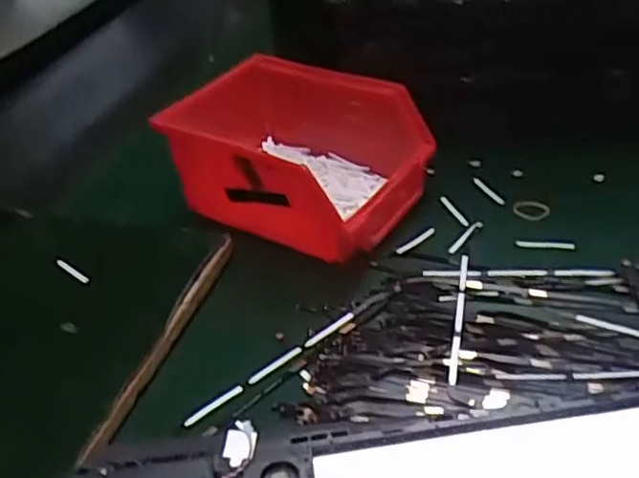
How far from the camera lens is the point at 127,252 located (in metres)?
0.410

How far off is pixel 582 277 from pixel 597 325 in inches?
1.43

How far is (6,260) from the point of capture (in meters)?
0.419

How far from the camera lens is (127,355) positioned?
0.335 m

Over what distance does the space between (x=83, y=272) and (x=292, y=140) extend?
0.174 metres

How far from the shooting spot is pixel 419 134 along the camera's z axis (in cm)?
43.0

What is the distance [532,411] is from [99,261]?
28.9cm

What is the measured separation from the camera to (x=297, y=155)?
489mm

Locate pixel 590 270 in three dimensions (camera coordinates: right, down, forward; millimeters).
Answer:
(148, 17, 374)

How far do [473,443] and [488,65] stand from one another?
305 mm

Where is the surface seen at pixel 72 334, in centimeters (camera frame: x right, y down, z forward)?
(-13.0, 5.0, 36.0)

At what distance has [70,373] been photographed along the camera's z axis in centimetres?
33.4

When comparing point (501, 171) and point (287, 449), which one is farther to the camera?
point (501, 171)

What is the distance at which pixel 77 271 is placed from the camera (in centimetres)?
40.4

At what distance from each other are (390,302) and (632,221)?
0.565 ft

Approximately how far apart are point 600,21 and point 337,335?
25.1cm

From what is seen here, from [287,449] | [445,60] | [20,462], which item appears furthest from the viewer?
[445,60]

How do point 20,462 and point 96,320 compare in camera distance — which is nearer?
point 20,462

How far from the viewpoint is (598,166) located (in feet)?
1.479

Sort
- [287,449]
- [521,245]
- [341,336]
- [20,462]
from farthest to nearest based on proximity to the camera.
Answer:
[521,245], [341,336], [20,462], [287,449]

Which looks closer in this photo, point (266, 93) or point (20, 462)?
point (20, 462)

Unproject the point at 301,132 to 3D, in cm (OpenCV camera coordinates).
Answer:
(-1.2, -7.5, 48.1)

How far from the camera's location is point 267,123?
1.627ft
